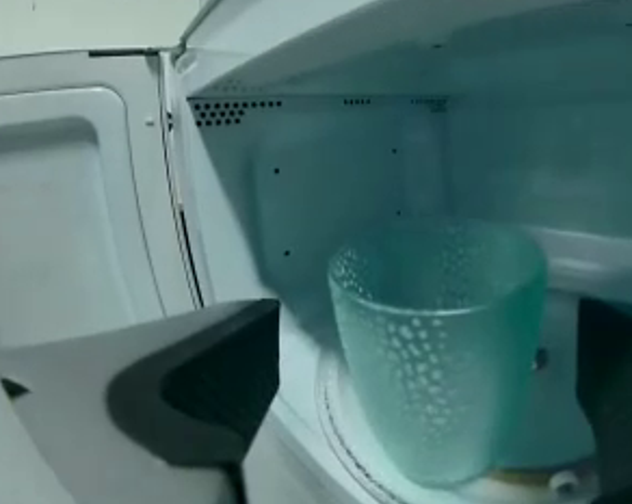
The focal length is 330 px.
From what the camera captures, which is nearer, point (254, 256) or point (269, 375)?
point (269, 375)

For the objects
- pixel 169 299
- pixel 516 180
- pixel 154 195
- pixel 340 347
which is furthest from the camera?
pixel 516 180

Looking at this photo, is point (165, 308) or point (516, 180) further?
point (516, 180)

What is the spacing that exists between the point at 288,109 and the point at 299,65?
11.8 centimetres

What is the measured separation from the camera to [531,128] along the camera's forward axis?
24.0 centimetres

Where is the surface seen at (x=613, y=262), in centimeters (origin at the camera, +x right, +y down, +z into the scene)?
(24.9, 2.8, 21.6)

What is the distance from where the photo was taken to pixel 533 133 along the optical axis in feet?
0.786

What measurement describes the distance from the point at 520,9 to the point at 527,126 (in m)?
0.261

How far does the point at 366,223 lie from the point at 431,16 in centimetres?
25.4

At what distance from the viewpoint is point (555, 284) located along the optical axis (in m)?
0.229

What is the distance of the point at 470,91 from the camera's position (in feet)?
0.881

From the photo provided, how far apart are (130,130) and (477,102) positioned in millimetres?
290

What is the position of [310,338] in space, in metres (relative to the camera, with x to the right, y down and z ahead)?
(-0.005, 0.064, 0.258)

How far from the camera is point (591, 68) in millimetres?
169

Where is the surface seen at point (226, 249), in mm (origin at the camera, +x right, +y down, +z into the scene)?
(-57, 0, 219)

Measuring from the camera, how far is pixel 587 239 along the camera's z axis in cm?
23.7

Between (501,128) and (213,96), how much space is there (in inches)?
9.99

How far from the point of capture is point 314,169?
25.6cm

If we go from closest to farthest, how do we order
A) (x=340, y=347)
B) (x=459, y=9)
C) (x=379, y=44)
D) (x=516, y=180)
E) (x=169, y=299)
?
(x=459, y=9) < (x=379, y=44) < (x=169, y=299) < (x=340, y=347) < (x=516, y=180)

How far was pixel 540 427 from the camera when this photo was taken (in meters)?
0.140

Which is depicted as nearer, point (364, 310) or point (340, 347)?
point (364, 310)

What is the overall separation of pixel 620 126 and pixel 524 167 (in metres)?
0.098

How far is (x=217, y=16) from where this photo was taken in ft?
0.367
